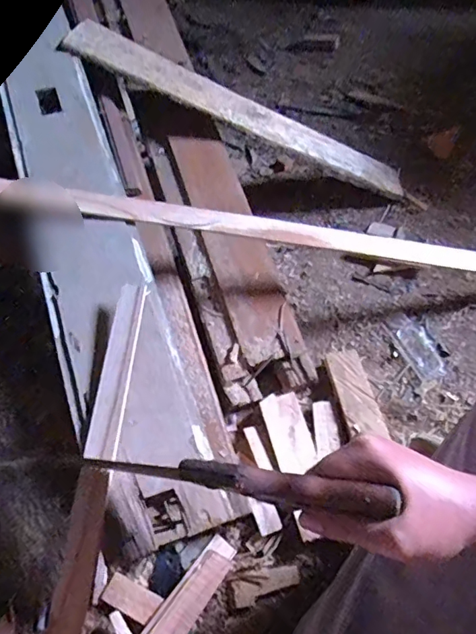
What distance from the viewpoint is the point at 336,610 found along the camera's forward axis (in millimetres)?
475

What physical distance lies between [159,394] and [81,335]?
119 millimetres

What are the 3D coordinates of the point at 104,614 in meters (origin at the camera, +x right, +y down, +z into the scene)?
(-0.158, 0.352, 0.587)

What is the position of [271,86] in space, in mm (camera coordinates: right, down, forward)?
(82, -565, 1225)

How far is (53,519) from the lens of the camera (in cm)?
66.0

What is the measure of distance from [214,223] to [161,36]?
534 mm

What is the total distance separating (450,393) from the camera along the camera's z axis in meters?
0.721

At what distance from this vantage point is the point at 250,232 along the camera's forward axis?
0.694 meters

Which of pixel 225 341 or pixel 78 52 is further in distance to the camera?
pixel 78 52

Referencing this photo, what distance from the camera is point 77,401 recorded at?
558 millimetres

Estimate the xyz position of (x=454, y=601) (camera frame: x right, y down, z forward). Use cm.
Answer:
(18.1, 23.9, 41.9)

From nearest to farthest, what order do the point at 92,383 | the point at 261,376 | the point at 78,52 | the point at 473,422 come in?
1. the point at 473,422
2. the point at 92,383
3. the point at 261,376
4. the point at 78,52

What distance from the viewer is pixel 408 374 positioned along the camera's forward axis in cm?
75.2

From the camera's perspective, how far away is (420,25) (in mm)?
1018

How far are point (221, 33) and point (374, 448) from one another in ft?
3.916

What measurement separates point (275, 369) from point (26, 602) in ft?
1.425

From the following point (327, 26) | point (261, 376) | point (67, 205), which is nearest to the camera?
point (67, 205)

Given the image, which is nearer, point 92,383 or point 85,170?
point 92,383

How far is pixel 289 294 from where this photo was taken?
85.2cm

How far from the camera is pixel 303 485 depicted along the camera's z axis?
1.190 ft

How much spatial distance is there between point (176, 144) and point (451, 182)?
521 mm

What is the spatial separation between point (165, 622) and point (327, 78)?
1.125 m

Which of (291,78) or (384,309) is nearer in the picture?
(384,309)
